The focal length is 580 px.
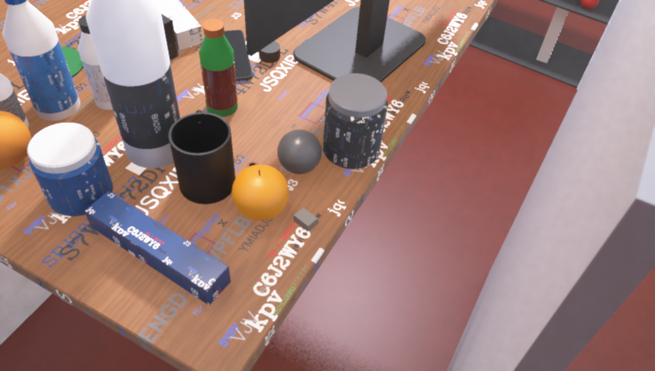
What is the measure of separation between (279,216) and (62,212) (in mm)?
290

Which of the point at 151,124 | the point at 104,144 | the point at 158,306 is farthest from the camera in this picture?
the point at 104,144

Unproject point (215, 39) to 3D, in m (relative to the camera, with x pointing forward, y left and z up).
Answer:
(0.844, 0.163, 0.212)

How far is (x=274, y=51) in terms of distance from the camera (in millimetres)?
1027

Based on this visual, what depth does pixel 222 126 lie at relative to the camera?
0.80 meters

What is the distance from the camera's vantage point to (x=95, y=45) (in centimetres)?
71.6

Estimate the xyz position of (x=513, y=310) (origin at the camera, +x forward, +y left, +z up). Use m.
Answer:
(0.482, -0.154, -0.103)

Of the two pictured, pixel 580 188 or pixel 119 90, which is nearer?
pixel 580 188

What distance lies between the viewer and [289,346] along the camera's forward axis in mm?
1665

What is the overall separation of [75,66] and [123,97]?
0.31m

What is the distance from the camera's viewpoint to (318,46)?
106.3 cm

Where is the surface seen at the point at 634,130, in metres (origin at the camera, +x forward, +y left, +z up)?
(0.280, -0.148, 0.027)

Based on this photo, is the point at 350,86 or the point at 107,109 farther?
the point at 107,109

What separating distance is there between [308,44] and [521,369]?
0.84 meters

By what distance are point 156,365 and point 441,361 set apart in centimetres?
79.9

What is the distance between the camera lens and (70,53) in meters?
1.02

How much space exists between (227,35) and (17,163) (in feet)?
1.41

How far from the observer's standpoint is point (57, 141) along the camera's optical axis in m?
0.75

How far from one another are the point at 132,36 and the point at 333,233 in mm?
358

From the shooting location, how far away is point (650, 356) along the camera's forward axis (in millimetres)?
1706

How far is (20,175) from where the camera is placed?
0.84 m

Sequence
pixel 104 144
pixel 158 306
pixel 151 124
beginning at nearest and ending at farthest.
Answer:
1. pixel 158 306
2. pixel 151 124
3. pixel 104 144
